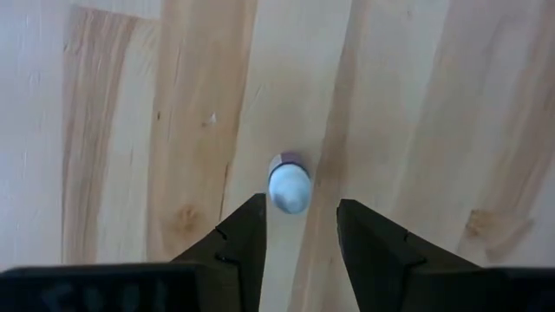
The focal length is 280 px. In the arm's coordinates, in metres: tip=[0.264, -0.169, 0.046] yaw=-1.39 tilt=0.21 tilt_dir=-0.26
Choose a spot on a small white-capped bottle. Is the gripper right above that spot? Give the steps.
Small white-capped bottle: pixel (288, 184)
Where the gripper would land: (302, 200)
Offset right in the picture ≈ -0.006 m
Offset up in the picture ≈ 0.007 m
Picture right, in the arm's axes = (cos(yaw), sin(yaw)) = (cos(-1.39), sin(-1.39)) = (0.180, -0.984)
Picture up, in the arm's axes = (-sin(yaw), cos(yaw)) = (0.984, 0.180)
Move = offset right · picture right + offset up · picture up = -0.006 · (0.180, -0.984) + 0.007 · (0.984, 0.180) = (0.006, 0.007) m
Goal = tip + move = (0.264, -0.169) + (0.006, 0.007) = (0.270, -0.162) m
Length of the move = √(0.006² + 0.007²) = 0.009 m
Lined up (within 0.02 m)? 0.009 < 0.02, so yes
